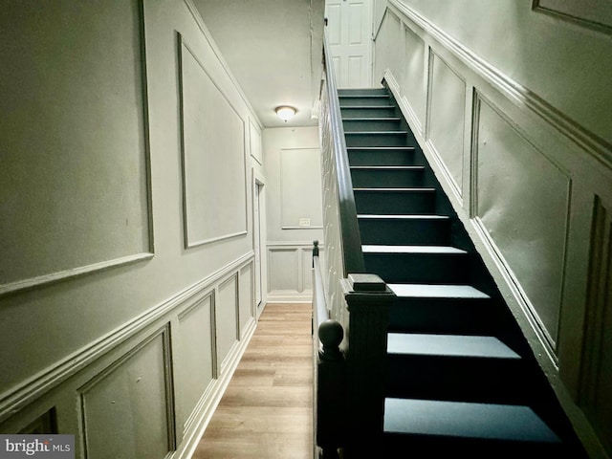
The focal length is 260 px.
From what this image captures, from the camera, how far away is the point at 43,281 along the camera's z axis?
0.70 metres

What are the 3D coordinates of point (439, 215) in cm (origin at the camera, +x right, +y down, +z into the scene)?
(94, -10, 179)

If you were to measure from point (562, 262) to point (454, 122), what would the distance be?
1056mm

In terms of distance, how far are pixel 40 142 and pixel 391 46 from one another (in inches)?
133

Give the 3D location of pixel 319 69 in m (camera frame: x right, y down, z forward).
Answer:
(0.14, -1.58, 2.52)

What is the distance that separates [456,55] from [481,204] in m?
0.87

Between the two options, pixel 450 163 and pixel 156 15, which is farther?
pixel 450 163

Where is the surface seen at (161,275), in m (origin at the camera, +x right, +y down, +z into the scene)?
(-0.73, 0.23, 1.29)

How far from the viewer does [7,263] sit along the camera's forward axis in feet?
2.06

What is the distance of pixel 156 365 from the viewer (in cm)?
127

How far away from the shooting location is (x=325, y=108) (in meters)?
2.18

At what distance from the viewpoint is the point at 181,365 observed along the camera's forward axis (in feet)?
4.88

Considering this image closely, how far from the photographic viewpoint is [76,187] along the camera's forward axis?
820mm

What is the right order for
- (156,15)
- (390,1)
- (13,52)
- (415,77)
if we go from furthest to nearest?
(390,1)
(415,77)
(156,15)
(13,52)

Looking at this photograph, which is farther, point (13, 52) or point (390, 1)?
point (390, 1)

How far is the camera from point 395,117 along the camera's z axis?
8.99ft

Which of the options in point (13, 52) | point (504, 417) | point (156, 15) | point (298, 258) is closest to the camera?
point (13, 52)

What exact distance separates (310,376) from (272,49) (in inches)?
115

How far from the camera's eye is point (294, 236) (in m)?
4.34

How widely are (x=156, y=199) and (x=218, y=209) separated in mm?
878

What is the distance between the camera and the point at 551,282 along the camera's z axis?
2.96 feet

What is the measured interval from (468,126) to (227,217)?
1.93 m
